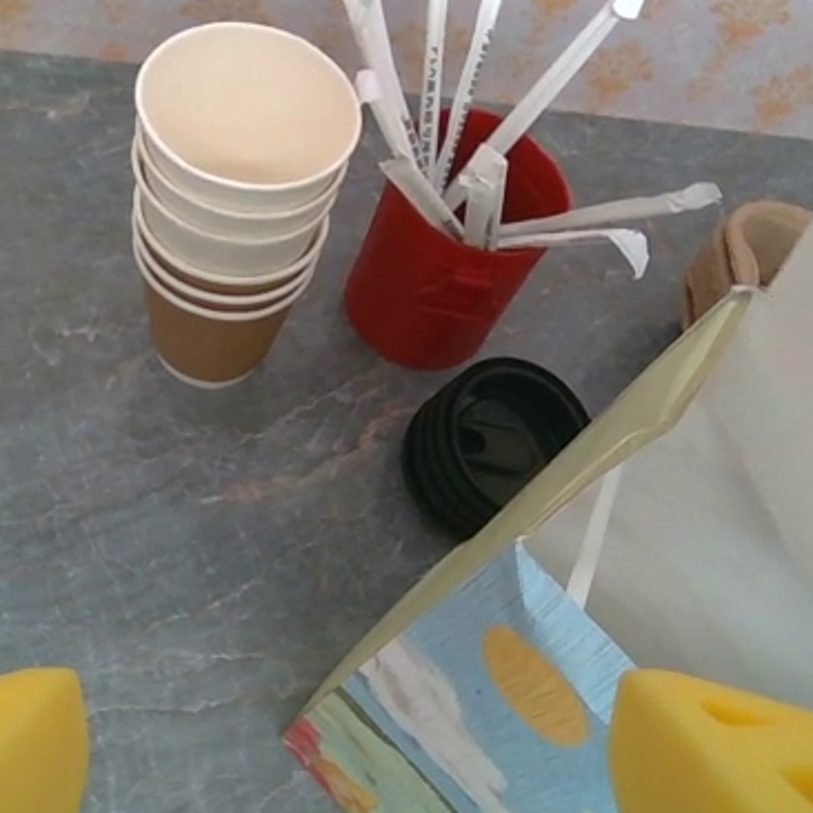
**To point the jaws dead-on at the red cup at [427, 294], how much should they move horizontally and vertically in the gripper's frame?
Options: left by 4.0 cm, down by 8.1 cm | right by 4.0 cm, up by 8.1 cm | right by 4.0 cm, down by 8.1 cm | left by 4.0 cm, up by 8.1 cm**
right by 4.0 cm, down by 8.1 cm

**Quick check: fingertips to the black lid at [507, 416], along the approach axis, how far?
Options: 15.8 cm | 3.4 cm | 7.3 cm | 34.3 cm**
34.3 cm

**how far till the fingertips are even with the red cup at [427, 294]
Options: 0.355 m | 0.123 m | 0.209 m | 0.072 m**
0.355 m

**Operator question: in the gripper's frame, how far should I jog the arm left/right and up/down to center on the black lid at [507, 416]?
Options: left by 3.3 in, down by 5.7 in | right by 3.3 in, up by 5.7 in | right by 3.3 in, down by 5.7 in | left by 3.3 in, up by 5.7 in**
right by 3.3 in, down by 5.7 in

